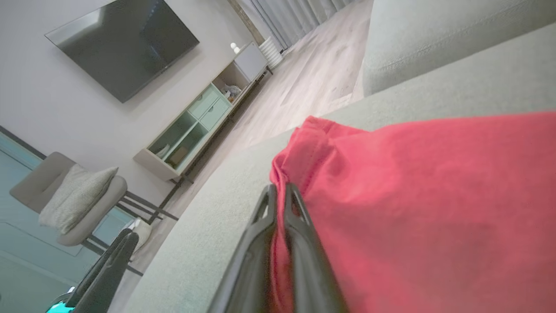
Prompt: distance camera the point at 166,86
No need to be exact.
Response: Roughly 225 centimetres from the viewpoint.

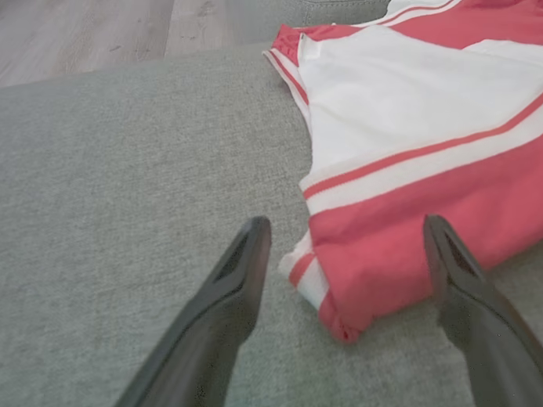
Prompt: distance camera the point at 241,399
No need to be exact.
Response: Roughly 10 centimetres from the viewpoint.

